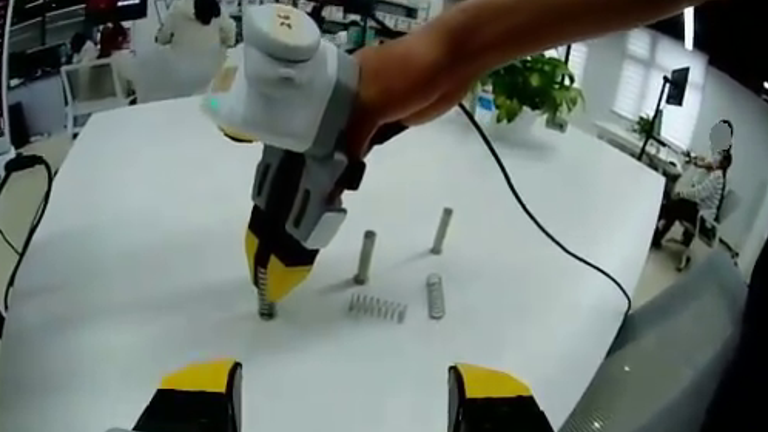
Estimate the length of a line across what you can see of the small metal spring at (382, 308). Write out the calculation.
Real span: about 5.3 cm
Edge pixels: (351, 302), (406, 313)
Span in the image = sqrt((406 - 351)^2 + (313 - 302)^2) = 56 px
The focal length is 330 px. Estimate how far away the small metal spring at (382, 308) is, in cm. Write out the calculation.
Depth = focal length * real span / span in the image = 330 * 5.3 / 56 = 31.2 cm
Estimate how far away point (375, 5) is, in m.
3.798
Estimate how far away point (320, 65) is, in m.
0.150
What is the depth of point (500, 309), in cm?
30.7
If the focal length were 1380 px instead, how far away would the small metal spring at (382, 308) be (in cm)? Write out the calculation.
Depth = focal length * real span / span in the image = 1380 * 5.3 / 56 = 130.6 cm
